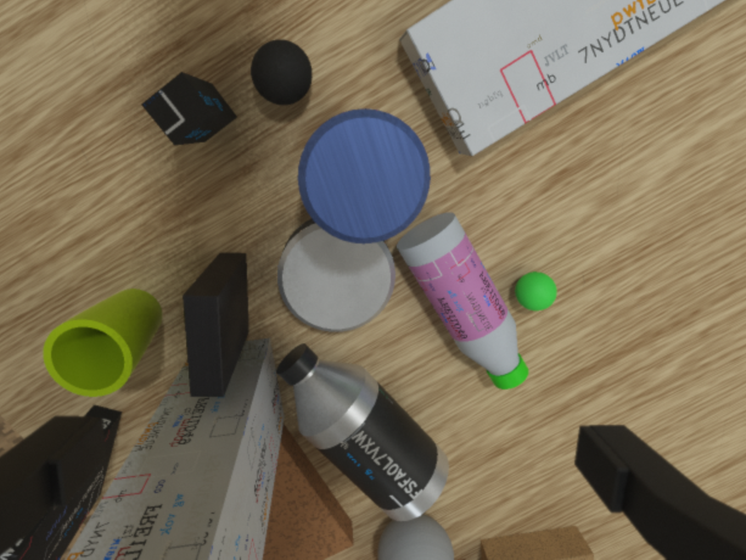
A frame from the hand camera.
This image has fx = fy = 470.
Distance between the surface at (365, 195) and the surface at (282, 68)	0.115 m
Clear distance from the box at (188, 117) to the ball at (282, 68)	0.024 m
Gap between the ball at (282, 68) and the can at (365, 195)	0.022 m
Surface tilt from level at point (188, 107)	0°
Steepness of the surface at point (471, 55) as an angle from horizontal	0°
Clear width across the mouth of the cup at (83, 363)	0.044 m
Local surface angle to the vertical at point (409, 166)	90°
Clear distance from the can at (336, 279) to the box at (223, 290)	0.026 m
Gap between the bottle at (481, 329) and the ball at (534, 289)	0.012 m
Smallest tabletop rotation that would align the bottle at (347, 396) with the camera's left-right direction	51°
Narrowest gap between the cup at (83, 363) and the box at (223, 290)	0.041 m
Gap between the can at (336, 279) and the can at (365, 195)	0.005 m
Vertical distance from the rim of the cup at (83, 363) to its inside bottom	0.070 m
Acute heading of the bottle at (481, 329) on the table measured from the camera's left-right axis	59°
